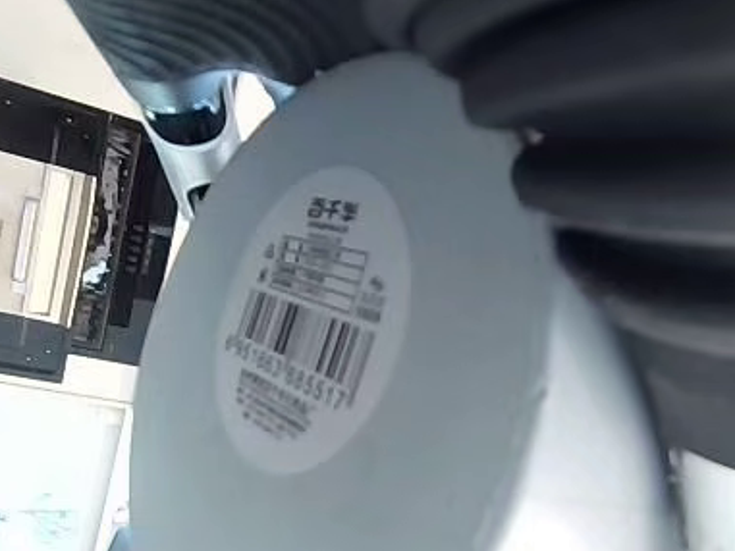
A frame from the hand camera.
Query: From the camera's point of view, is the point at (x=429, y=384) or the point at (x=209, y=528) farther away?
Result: The point at (x=209, y=528) is more distant.
